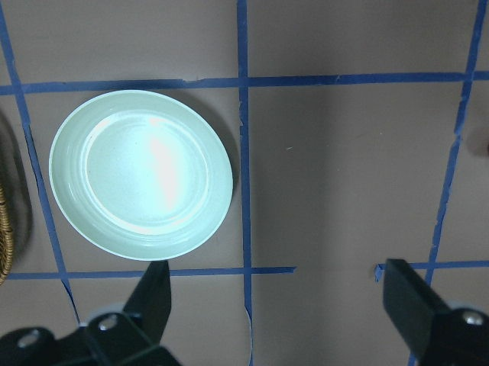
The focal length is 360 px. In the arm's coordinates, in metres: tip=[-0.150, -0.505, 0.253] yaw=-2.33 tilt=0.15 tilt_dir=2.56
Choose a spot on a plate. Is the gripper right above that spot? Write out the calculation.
Plate: pixel (141, 178)
Spot straight below the gripper: (259, 138)
Error right in the picture ≈ -0.134 m
Error up in the picture ≈ -0.042 m
Picture right, in the arm's axes = (cos(yaw), sin(yaw)) = (cos(-2.33), sin(-2.33)) = (-0.688, -0.725)
Picture up, in the arm's axes = (-sin(yaw), cos(yaw)) = (0.725, -0.688)
Move = error right × picture right + error up × picture up = -0.134 × (-0.688, -0.725) + (-0.042) × (0.725, -0.688) = (0.062, 0.126) m
Target = tip + move = (-0.150, -0.505) + (0.062, 0.126) = (-0.088, -0.379) m
Distance to move = √(0.062² + 0.126²) = 0.140 m
Lined up (within 0.02 m)? 0.140 ≥ 0.02, so no
